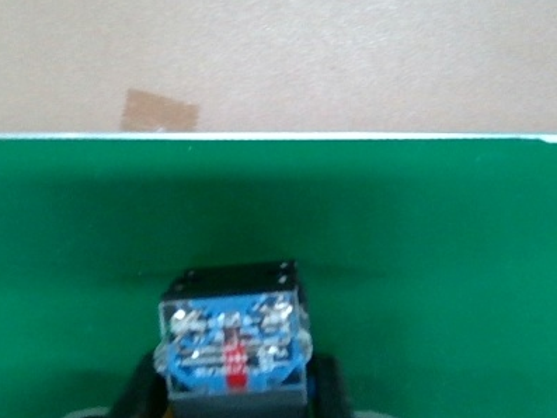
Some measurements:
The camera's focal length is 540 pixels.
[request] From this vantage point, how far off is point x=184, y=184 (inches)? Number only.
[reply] 5.8
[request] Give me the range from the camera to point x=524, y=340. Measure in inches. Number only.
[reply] 6.0
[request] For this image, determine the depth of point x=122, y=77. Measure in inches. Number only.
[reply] 8.3
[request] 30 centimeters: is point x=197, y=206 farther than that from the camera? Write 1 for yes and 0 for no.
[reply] 0
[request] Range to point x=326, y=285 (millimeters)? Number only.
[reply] 150
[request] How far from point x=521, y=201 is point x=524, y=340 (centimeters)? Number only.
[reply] 4.0
